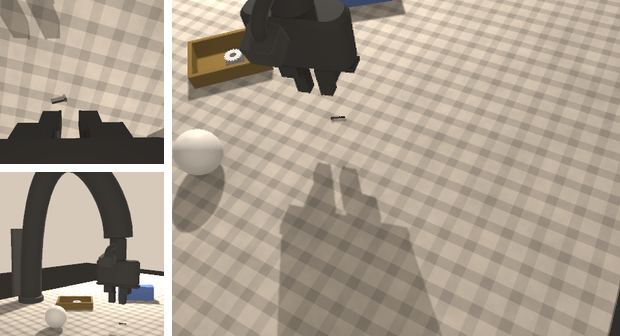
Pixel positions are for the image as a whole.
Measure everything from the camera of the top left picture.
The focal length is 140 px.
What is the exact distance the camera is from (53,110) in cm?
17.9

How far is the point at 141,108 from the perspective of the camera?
190mm

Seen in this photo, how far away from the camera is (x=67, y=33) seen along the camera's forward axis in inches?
6.20

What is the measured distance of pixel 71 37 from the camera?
0.159 meters

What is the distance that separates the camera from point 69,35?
15.8 cm

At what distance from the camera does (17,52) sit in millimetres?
157

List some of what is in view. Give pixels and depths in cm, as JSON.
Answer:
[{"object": "bolt", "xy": [60, 101], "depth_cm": 17.3}]

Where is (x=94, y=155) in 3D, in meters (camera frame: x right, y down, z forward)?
(0.004, 0.027, 0.050)

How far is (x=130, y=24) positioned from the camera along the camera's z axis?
6.38 inches

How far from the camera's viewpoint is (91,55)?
0.166 metres
